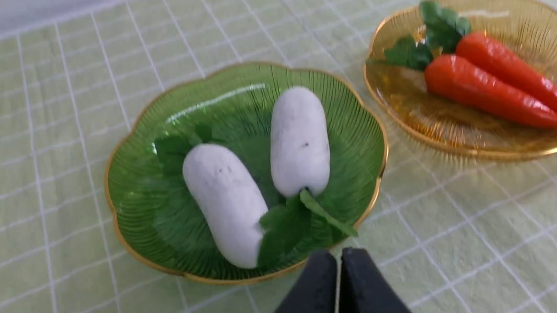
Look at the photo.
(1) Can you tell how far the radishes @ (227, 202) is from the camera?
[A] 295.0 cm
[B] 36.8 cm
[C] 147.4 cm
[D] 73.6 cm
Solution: B
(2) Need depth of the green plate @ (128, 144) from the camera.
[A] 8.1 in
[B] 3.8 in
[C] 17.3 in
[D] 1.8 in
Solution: C
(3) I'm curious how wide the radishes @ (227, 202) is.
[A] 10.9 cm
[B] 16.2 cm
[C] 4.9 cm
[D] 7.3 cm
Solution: C
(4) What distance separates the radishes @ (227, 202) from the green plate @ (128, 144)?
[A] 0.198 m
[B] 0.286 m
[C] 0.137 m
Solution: C
